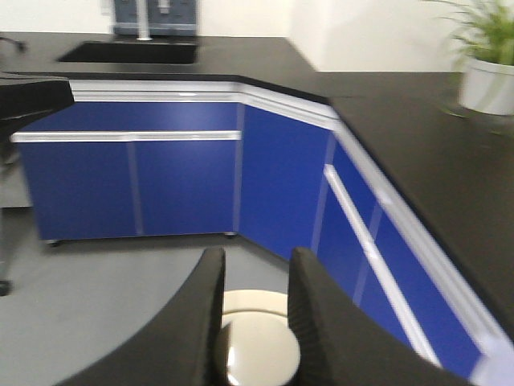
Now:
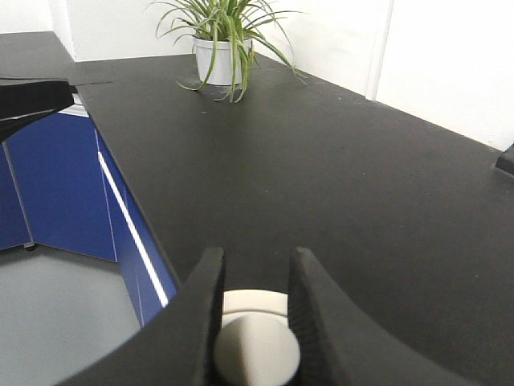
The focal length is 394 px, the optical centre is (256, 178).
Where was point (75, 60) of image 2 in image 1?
[320, 70]
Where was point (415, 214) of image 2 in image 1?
out of view
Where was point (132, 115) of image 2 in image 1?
[401, 139]
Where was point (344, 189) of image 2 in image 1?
out of view
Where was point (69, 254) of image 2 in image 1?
[265, 249]
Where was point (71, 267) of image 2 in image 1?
[267, 263]
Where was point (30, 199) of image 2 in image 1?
[248, 194]
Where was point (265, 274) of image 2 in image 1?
out of view
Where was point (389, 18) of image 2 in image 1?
out of view
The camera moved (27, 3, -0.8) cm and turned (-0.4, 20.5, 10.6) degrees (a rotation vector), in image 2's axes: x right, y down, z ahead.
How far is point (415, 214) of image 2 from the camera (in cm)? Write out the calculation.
Same point in image 1: out of view, so can't triangulate
Estimated depth ~ 62.3 cm
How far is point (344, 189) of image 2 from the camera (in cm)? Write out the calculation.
Same point in image 1: out of view, so can't triangulate
Estimated depth ~ 67.8 cm
